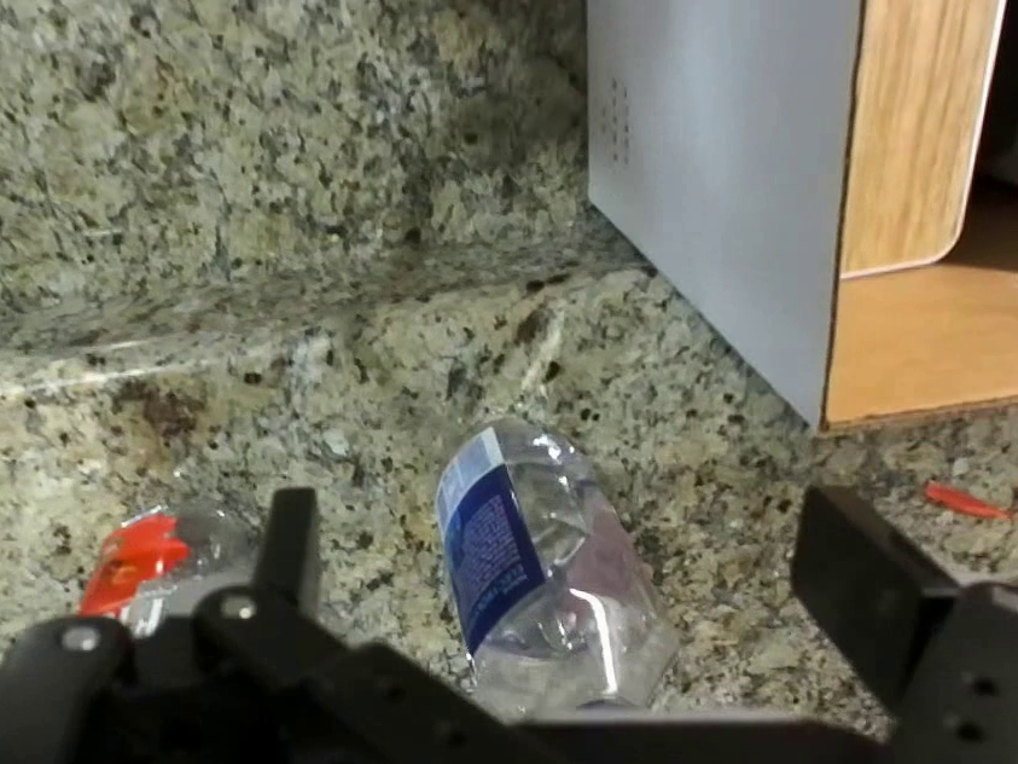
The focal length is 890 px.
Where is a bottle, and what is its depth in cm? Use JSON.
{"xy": [562, 614], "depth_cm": 29.1}
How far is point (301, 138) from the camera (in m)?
0.442
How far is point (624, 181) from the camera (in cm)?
39.3
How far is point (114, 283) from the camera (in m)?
0.469
